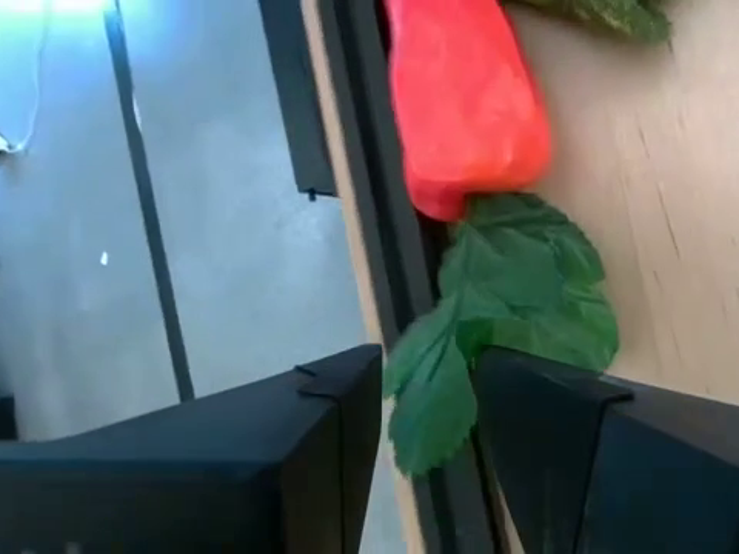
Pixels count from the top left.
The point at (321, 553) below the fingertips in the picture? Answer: yes
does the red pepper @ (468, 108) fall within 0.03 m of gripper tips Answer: no
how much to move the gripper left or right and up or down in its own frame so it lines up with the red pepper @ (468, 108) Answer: 0.009 m right, 0.054 m up
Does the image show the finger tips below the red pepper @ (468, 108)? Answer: yes
